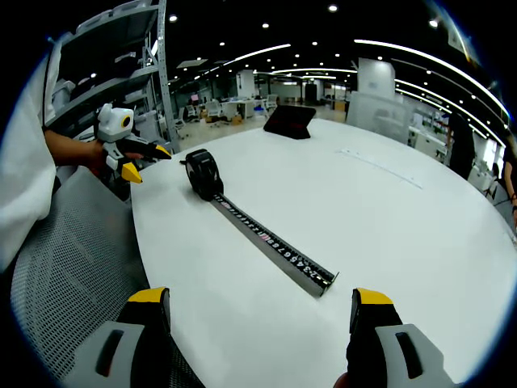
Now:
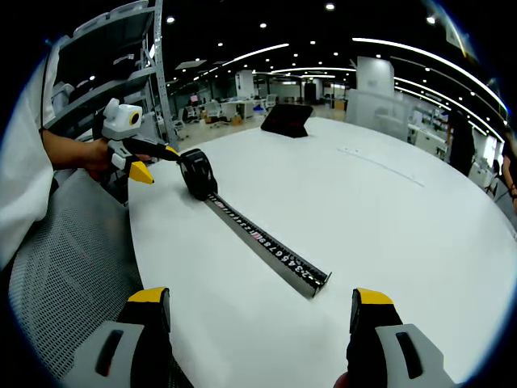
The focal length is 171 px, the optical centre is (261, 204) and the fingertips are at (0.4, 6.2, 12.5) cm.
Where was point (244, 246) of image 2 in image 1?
[252, 246]
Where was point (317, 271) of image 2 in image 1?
[324, 271]
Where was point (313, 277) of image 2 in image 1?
[321, 277]
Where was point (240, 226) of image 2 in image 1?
[248, 227]
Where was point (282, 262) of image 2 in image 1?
[290, 262]
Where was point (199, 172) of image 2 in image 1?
[205, 173]
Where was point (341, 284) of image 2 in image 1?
[345, 284]
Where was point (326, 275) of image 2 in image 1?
[333, 275]
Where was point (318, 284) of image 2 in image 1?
[326, 283]
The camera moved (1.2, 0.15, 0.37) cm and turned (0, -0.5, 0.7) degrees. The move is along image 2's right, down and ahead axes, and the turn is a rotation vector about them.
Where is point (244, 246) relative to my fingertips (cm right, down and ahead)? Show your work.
Same point in image 1: (252, 246)
Lens distortion: small
Corrected for the turn = (252, 246) rotated by (0, 0.5, -0.7) degrees = (254, 246)
Shift in x = 254 − 244 = 10 px
Pixels from centre = 254 − 261 = -7 px
Depth = (focal length × move right − pixels from centre × move ahead) ÷ shift = (171 × 1.2 − (-7) × 0.37) ÷ 10 = (205.2 − (-2.59)) ÷ 10 = 207.79 ÷ 10 = 20.8 cm
Right of the camera = (x − centre x) × depth ÷ focal length = (244 − 261) × 20.8 ÷ 171 = -2.1 cm
Down from the camera = (y − centre y) × depth ÷ focal length = (246 − 204) × 20.8 ÷ 171 = 5.1 cm
Offset = (right, down, depth) − fingertips = (-2.1, 5.1, 20.8) − (0.4, 6.2, 12.5) = (-2.5, -1.1, 8.3) cm
Would the fingertips close on that exact spot? no
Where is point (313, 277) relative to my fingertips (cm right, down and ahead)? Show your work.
Same point in image 1: (321, 277)
Lens distortion: large, but it has little effect on this depth
Corrected for the turn = (321, 277) rotated by (0, 0.5, -0.7) degrees = (324, 276)
Shift in x = 324 − 313 = 11 px
Pixels from centre = 324 − 261 = 63 px
Depth = (focal length × move right − pixels from centre × move ahead) ÷ shift = (171 × 1.2 − 63 × 0.37) ÷ 11 = (205.2 − 23.31) ÷ 11 = 181.89 ÷ 11 = 16.5 cm
Right of the camera ≈ 5.6 cm
Down from the camera ≈ 7.8 cm
Offset = (right, down, depth) − fingertips = (5.6, 7.8, 16.5) − (0.4, 6.2, 12.5) = (5.2, 1.6, 4.0) cm
Would the fingertips close on that exact spot? no
